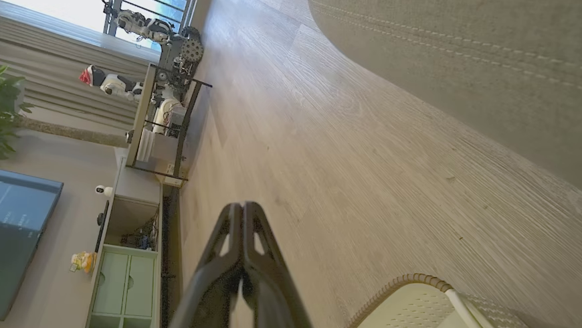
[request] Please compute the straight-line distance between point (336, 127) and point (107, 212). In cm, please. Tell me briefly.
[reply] Straight line: 191.4 centimetres.
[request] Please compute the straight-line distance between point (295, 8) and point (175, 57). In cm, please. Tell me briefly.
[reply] Straight line: 221.7 centimetres.
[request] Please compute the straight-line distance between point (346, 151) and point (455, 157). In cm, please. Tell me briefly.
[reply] Straight line: 28.6 centimetres.
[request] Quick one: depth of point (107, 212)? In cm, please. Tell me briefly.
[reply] It's roughly 214.4 centimetres from the lens.
